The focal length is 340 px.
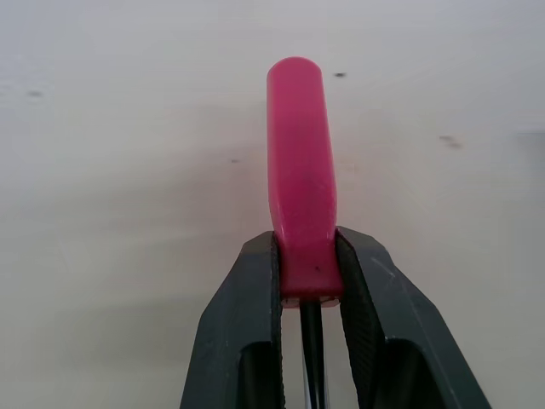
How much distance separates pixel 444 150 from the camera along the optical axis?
148 mm

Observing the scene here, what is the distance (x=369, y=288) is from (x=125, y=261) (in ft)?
0.246

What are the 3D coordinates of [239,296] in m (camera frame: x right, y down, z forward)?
(-0.007, 0.018, 0.067)

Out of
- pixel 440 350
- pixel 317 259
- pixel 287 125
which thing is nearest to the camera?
pixel 440 350

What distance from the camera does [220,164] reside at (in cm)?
12.8

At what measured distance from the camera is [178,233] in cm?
11.0

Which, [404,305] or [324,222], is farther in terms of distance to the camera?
[324,222]

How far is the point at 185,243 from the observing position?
0.350ft

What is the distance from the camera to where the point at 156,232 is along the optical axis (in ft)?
0.362

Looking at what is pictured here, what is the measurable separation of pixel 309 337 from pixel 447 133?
122 mm

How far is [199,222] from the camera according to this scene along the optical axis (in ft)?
0.367

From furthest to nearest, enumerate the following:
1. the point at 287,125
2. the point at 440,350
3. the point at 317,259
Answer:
the point at 287,125, the point at 317,259, the point at 440,350

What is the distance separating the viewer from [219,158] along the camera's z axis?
0.425ft

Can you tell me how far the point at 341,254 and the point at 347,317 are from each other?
0.049ft

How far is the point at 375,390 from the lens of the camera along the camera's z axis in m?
0.066

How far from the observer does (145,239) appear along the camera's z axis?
10.9 cm

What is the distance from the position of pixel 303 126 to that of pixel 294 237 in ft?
0.123

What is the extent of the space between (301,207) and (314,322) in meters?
0.030

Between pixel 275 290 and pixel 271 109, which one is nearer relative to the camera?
pixel 275 290

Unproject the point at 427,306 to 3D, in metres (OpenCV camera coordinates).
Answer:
(0.029, 0.019, 0.065)

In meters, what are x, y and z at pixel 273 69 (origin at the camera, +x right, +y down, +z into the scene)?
(-0.001, -0.048, 0.118)

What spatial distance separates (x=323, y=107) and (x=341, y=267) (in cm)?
5.5

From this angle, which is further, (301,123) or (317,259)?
(301,123)
